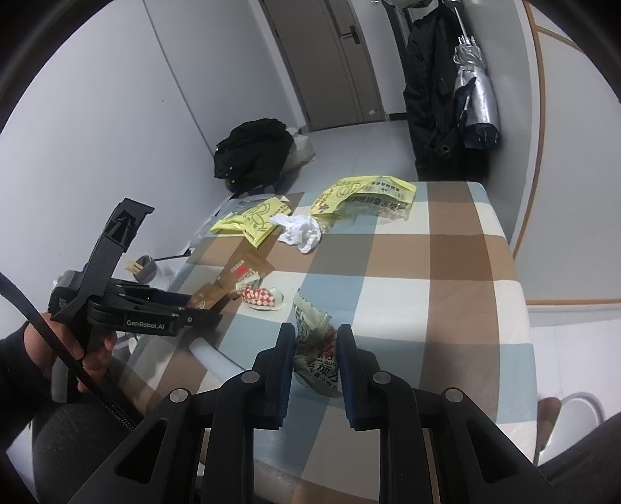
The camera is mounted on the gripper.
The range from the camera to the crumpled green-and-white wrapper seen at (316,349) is 12 centimeters.
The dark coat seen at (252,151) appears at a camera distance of 110 centimeters.
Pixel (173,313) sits 18 centimeters from the camera.
